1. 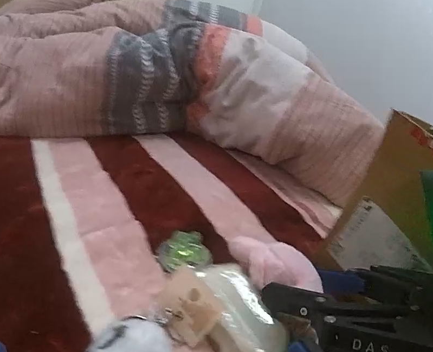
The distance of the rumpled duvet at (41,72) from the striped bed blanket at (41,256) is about 31 cm.
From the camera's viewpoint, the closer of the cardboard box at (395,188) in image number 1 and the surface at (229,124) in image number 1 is the cardboard box at (395,188) in image number 1.
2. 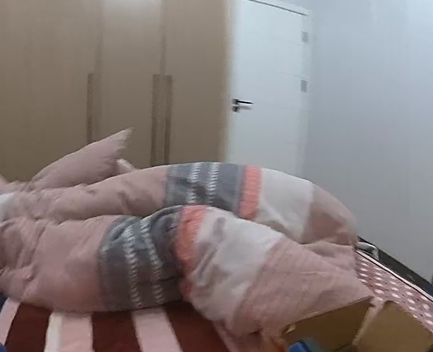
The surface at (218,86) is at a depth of 227 cm.
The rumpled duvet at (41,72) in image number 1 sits 43 cm from the camera.
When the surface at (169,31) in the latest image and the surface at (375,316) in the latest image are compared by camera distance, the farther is the surface at (169,31) in the latest image.
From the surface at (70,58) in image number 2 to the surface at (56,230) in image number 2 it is 166 cm.
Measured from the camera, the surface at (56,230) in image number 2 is 59 cm away.
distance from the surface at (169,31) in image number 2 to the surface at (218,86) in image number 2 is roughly 51 cm
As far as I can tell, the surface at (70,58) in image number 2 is 188 cm from the camera.
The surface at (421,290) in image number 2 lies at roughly 73 cm from the camera.
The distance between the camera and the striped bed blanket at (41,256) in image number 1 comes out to 24 cm.
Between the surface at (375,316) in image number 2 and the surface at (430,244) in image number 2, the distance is 197 cm.
